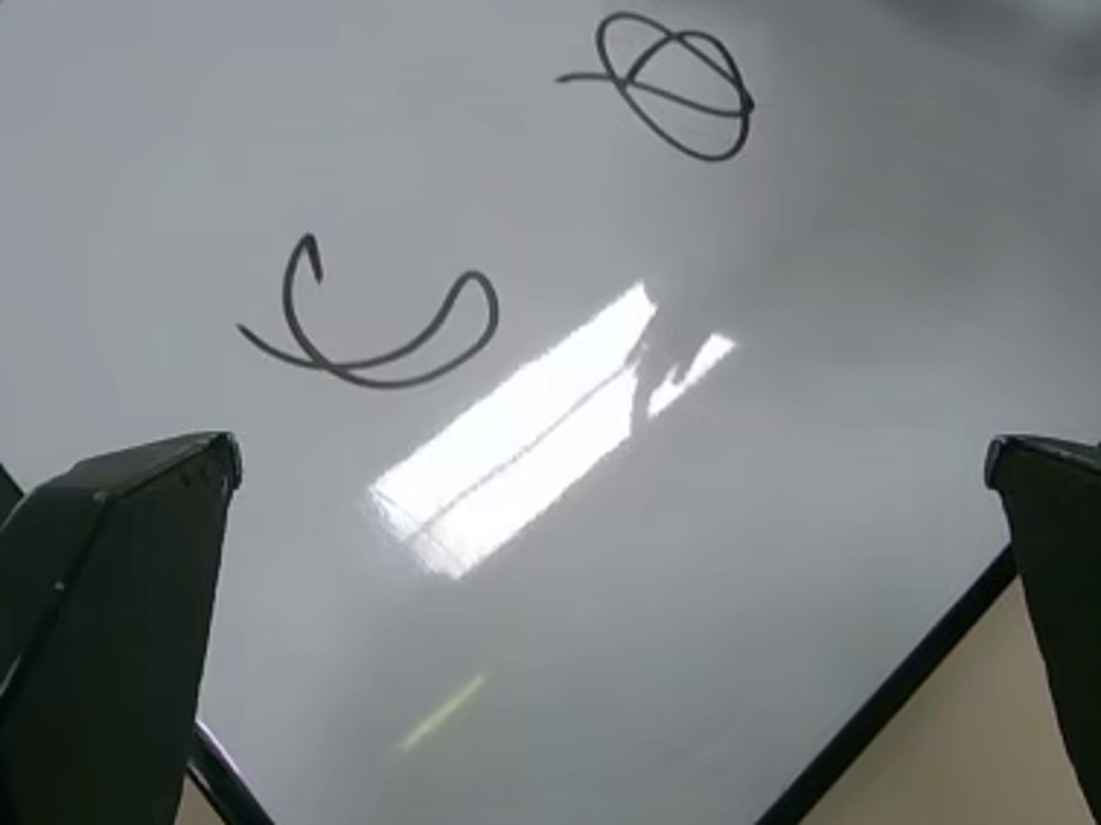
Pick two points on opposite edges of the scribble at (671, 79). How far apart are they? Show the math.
Real size ≈ 3.5 cm
Edge pixels: (596, 36), (750, 124)
Size in pixels = √((750 - 596)² + (124 - 36)²) = 177 px
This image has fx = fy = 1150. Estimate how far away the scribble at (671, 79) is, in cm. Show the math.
Depth = focal length · real size / size in pixels = 1150 · 3.5 / 177 = 22.7 cm
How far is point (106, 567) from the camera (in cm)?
7.3
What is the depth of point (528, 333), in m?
0.199
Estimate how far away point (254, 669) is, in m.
0.169
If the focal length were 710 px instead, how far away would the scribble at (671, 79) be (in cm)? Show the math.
Depth = focal length · real size / size in pixels = 710 · 3.5 / 177 = 14.0 cm
